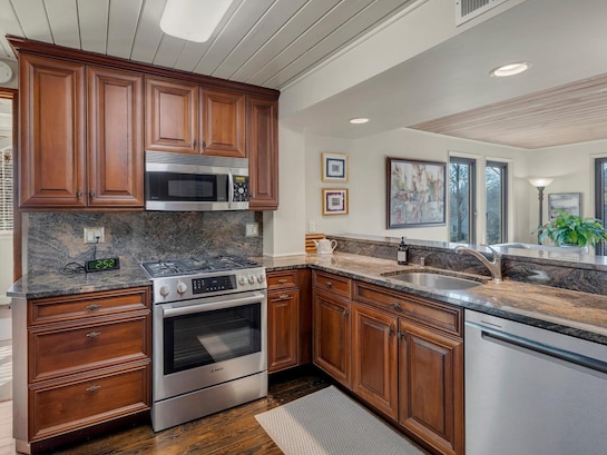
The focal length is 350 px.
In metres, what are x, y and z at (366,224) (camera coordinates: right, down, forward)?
(0.72, -0.04, 4.06)

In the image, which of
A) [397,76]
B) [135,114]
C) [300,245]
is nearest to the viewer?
[397,76]

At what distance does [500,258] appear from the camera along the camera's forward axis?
6.91 ft

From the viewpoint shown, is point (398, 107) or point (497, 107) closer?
point (398, 107)

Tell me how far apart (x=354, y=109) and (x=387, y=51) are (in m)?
0.76

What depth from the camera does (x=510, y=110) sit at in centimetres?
368

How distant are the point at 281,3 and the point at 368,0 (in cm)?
42

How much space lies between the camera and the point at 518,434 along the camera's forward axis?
1.50 m

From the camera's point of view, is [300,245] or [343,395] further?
[300,245]

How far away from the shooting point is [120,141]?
7.74 feet

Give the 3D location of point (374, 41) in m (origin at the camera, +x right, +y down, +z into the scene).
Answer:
(0.39, -1.03, 1.96)

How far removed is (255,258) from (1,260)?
412cm

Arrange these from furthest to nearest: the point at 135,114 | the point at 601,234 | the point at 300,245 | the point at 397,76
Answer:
1. the point at 601,234
2. the point at 300,245
3. the point at 135,114
4. the point at 397,76

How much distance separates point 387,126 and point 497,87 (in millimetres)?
1097

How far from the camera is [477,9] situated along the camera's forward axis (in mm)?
1402

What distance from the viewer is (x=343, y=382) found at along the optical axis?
2483mm

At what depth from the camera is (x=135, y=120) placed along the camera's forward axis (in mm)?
2395

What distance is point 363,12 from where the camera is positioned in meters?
1.78

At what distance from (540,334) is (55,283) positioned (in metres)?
2.49

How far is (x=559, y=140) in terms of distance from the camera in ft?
17.5

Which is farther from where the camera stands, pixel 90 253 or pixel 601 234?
pixel 601 234

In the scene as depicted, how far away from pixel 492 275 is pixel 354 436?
126 cm

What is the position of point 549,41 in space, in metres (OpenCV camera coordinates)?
(1.08, -0.82, 1.60)
